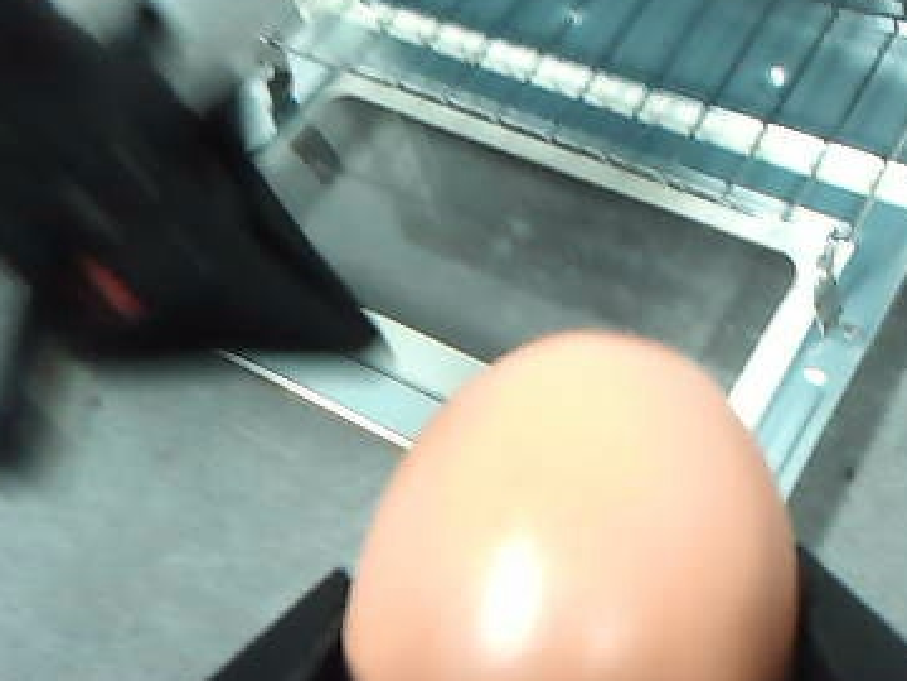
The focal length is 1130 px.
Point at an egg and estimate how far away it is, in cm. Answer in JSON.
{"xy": [573, 616], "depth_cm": 8.8}
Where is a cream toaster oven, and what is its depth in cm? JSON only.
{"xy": [673, 23], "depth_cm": 50.5}
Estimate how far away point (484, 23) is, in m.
0.522
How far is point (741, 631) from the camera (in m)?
0.094
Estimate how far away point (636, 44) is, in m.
0.504
